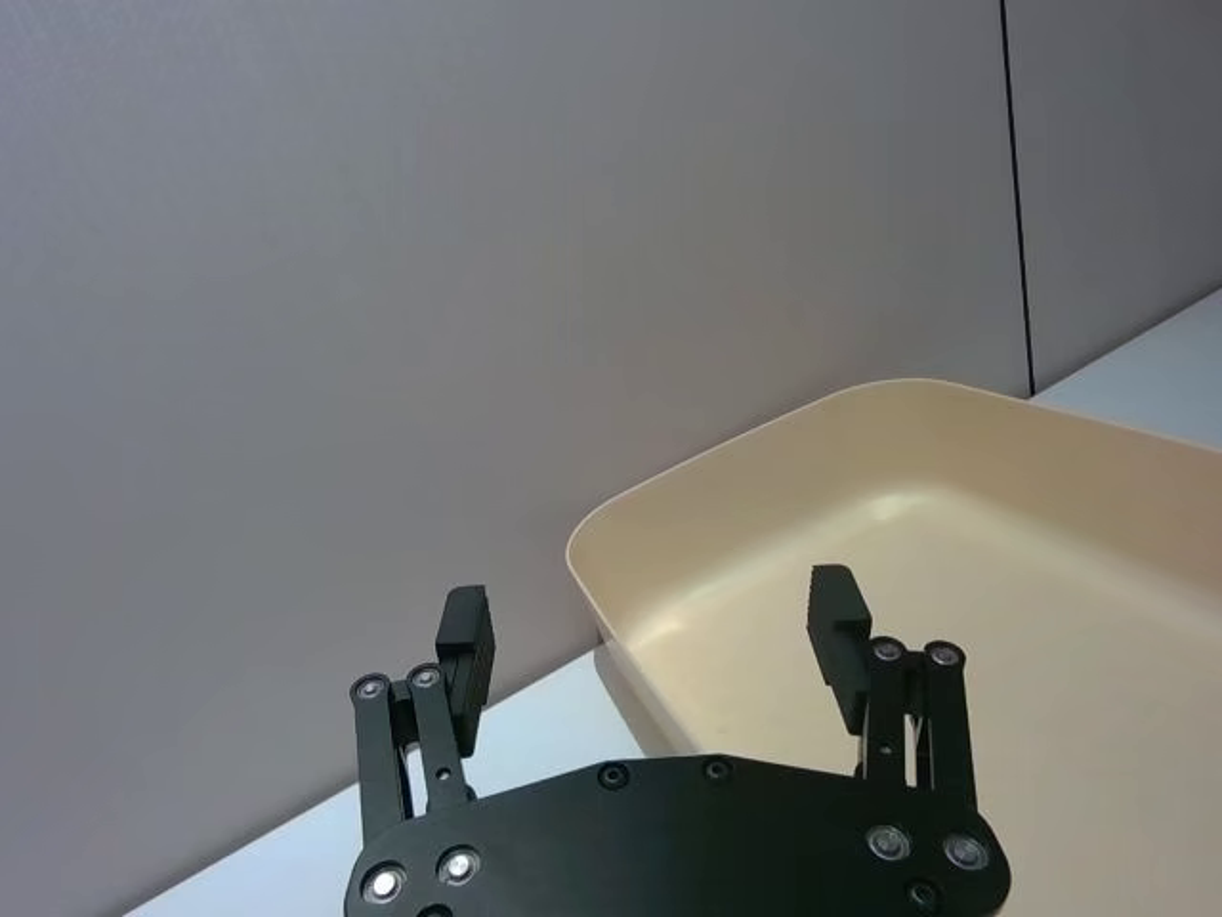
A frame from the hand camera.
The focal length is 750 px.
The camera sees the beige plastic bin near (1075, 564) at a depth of 38 centimetres.
